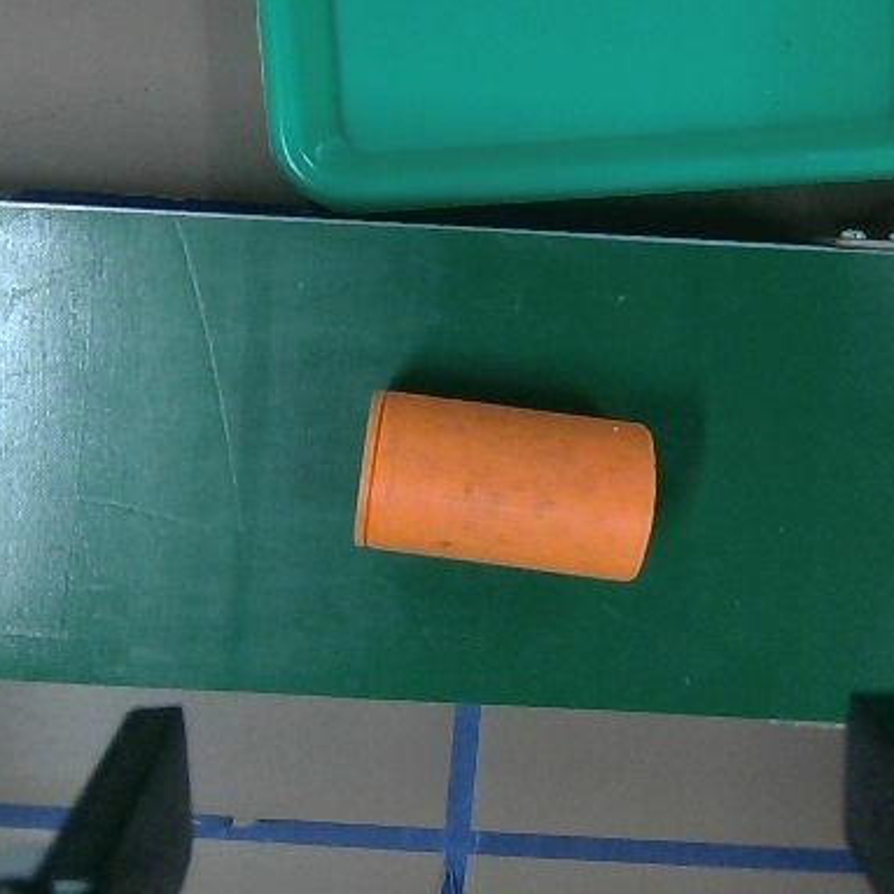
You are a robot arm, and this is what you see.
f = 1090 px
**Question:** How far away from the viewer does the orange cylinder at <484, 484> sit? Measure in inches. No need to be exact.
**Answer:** The orange cylinder at <484, 484> sits about 12 in away.

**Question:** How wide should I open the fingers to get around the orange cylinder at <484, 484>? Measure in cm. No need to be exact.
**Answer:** 4 cm wide.

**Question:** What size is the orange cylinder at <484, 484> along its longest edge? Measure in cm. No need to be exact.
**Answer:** My estimate is 8 cm.

